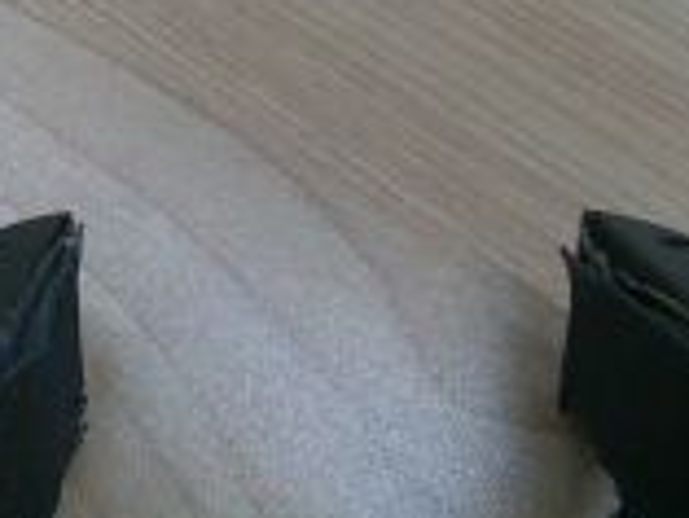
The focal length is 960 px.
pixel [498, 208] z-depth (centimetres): 12.1
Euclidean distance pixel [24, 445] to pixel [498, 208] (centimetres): 6.8
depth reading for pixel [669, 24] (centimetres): 13.4
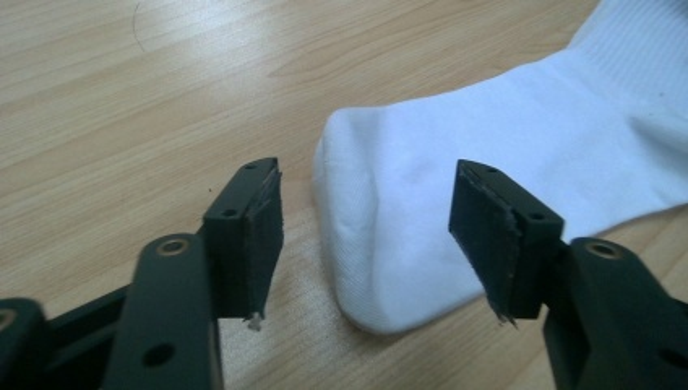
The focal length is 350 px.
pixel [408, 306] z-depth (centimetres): 12.0
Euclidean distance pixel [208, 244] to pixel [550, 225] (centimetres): 7.1
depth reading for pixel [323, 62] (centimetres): 17.8
